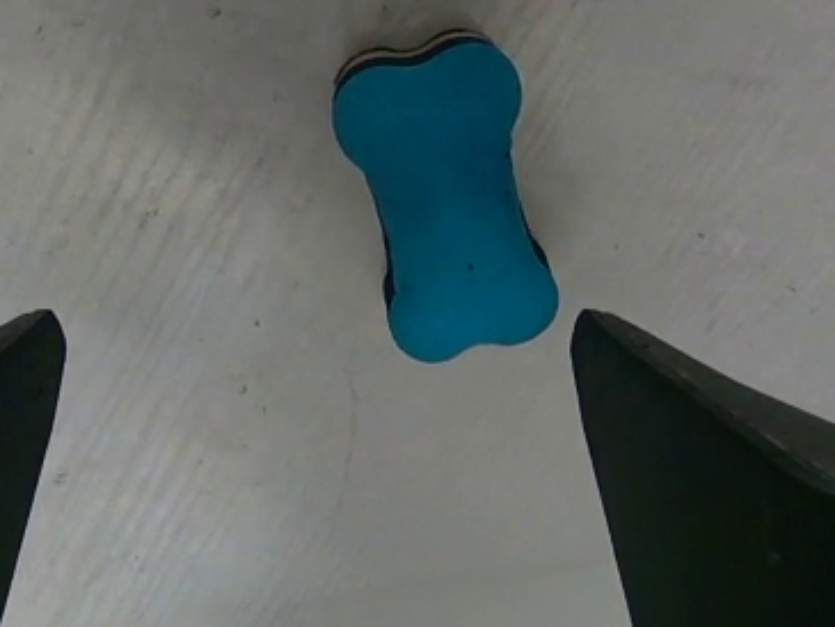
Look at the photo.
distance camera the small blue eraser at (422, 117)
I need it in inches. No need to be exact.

8 inches, roughly.

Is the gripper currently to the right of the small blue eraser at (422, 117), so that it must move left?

no

